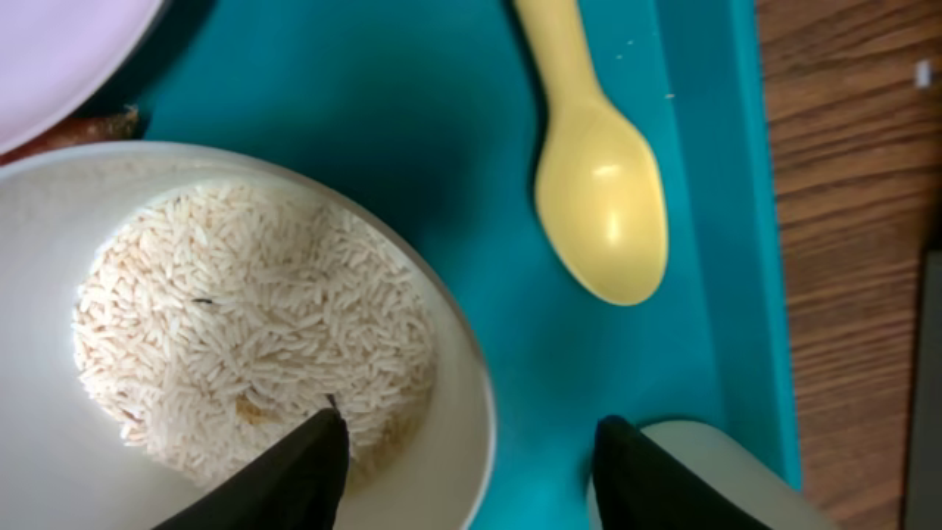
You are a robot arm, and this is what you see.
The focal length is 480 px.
gripper axis vs the white rice grains: inside 4 cm? Reply YES or NO.
NO

How far off are the gripper fingertips from the yellow spoon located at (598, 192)?
About 6.8 cm

Work out where to send the fingers, relative to themselves, to reach the teal tray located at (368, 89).
2.5 cm left; 5.9 cm up; 5.7 cm forward

What translation, sideways and vertical only, points the jaws at the white bowl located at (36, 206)?
8.5 cm left; 4.2 cm up

What advance is still needed to bring the fingertips level with the white bowl?
About 1.8 cm

